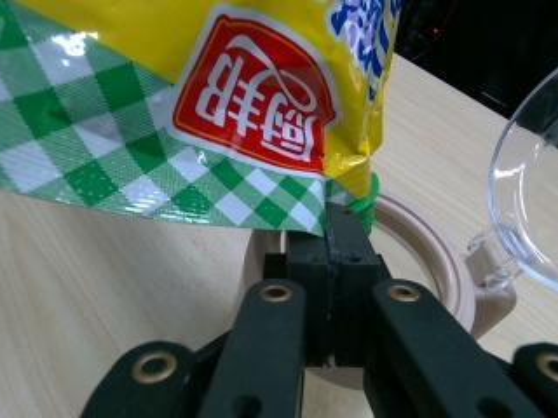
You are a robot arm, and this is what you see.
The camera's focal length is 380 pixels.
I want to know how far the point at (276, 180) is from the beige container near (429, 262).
80 millimetres
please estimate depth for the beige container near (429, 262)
141 millimetres
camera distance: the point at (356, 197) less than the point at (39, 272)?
yes
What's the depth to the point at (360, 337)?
79 millimetres
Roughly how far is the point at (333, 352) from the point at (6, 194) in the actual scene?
232 millimetres
